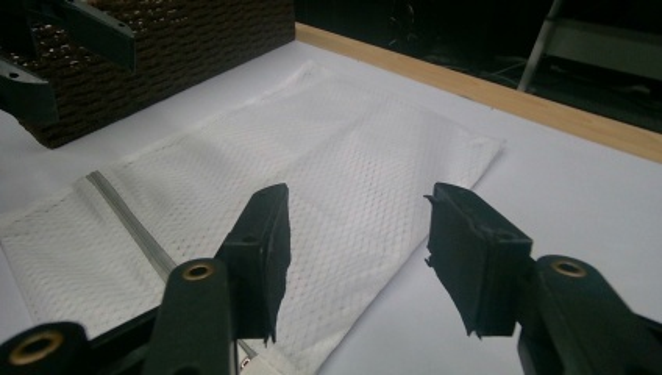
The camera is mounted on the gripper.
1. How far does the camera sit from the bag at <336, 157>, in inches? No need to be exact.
roughly 13 in
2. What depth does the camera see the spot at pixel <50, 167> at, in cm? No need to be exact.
roughly 33 cm
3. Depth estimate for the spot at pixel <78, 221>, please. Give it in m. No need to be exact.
roughly 0.28 m
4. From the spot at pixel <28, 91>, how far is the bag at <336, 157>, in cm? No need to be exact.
roughly 23 cm
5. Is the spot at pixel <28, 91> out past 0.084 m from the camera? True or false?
true
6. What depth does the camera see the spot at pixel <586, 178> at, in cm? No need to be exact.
roughly 31 cm
